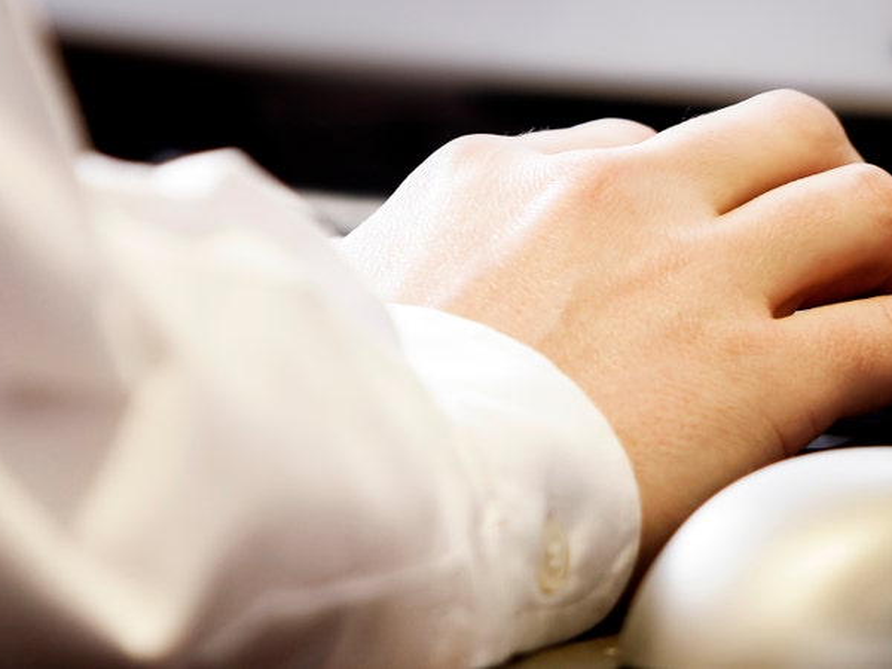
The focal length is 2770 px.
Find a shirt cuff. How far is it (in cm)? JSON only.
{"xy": [528, 480], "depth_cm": 63.4}
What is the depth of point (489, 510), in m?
0.626
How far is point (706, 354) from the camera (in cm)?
70.6
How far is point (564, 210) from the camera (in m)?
0.749
